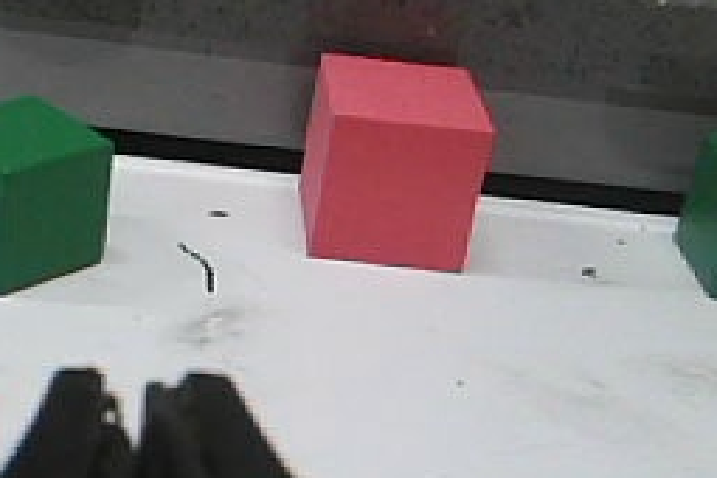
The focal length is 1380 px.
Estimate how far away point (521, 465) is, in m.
0.42
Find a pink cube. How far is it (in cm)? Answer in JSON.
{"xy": [400, 133], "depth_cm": 49.6}
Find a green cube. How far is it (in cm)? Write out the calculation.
Position in the image: (21, 175)
Opposite edges: (18, 99), (18, 288)
Size in pixels = 288 - 99 = 189 px
Actual size ≈ 6.8 cm
Distance from the camera = focal length · actual size / size in pixels = 1380 · 6.8 / 189 = 49.7 cm
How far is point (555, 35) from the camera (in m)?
0.55
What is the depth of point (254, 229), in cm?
53.7
